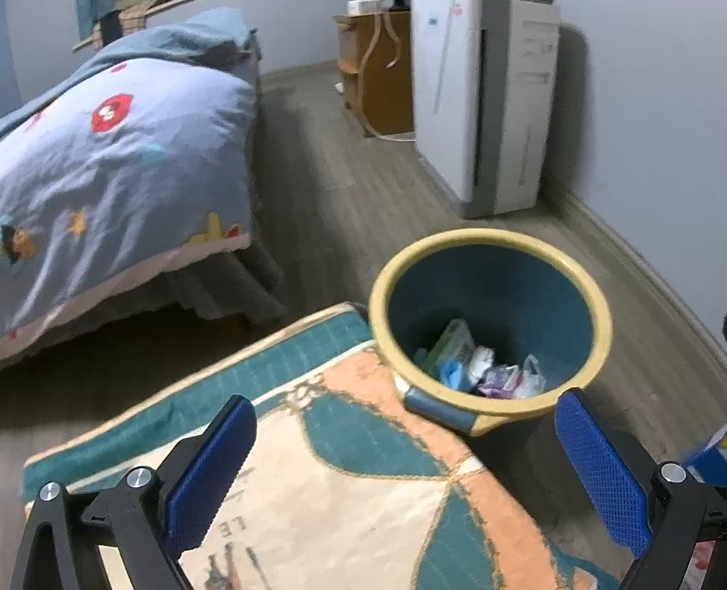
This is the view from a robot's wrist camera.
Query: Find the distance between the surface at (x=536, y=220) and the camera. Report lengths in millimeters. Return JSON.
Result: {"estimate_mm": 905}
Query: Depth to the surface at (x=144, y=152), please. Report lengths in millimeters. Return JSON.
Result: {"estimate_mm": 391}
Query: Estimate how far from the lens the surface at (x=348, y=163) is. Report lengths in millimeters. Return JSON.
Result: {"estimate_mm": 1236}
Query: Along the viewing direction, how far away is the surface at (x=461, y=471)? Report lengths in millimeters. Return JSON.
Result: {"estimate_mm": 283}
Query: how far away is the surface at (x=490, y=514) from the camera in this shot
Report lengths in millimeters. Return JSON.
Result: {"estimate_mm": 253}
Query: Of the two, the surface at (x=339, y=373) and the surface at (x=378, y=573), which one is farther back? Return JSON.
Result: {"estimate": "surface at (x=339, y=373)"}
